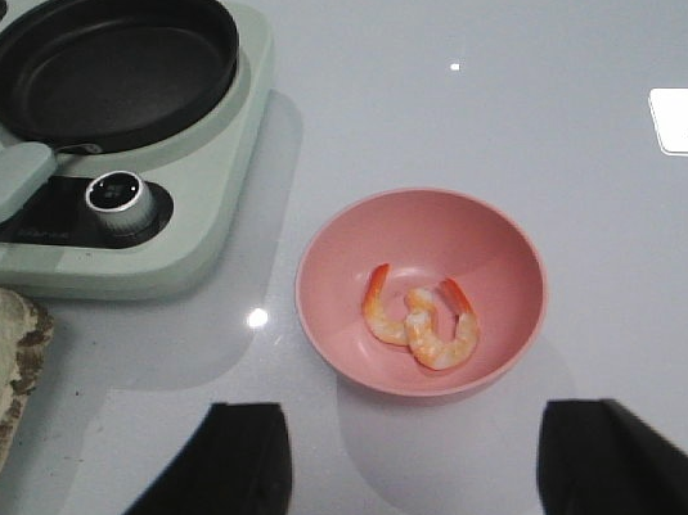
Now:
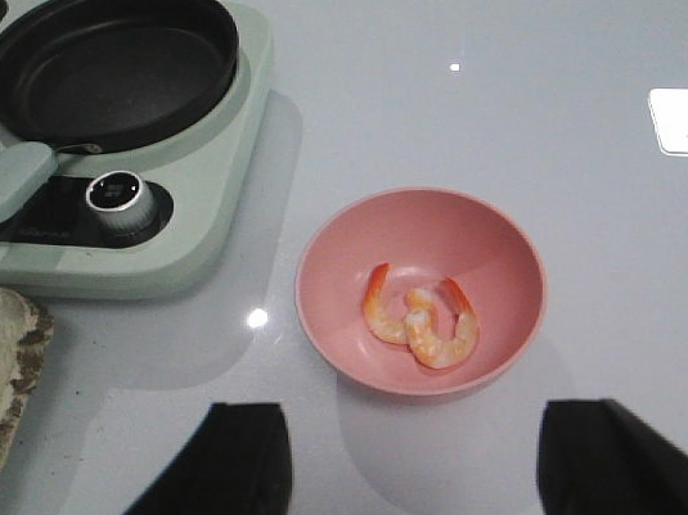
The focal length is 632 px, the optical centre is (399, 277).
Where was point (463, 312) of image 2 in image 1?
[463, 313]
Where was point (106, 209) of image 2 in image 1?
[105, 210]
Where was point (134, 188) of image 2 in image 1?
[134, 188]
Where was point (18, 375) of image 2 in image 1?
[17, 376]
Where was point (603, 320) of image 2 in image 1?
[604, 321]
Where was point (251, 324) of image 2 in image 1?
[251, 324]
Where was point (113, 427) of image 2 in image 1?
[113, 427]
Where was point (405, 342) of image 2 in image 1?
[406, 343]
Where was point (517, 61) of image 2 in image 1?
[518, 60]
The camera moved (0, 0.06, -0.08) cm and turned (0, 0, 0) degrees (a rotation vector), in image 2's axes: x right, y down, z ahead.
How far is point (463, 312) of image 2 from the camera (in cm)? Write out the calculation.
In image 1: (463, 313)
Lens distortion: small
Corrected for the turn = (463, 313) rotated by (0, 0, 0) degrees = (463, 313)
Disparity in y = 313 - 312 = 1 px, too small to triangulate
Estimated depth: about 37.4 cm
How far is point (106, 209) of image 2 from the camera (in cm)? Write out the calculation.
In image 1: (105, 210)
Lens distortion: small
Corrected for the turn = (105, 210) rotated by (0, 0, 0) degrees = (105, 210)
Disparity in x = 105 - 106 = -1 px, too small to triangulate
Estimated depth: about 34.4 cm
